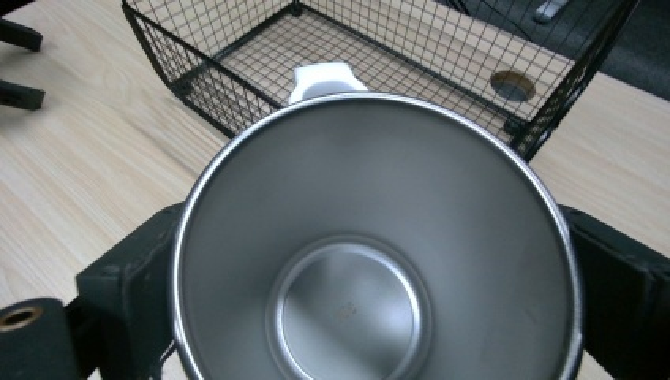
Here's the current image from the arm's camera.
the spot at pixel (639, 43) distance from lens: 1412mm
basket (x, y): (196, 78)
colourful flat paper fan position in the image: colourful flat paper fan not visible
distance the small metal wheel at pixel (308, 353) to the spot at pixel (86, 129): not visible
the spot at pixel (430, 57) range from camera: 399mm
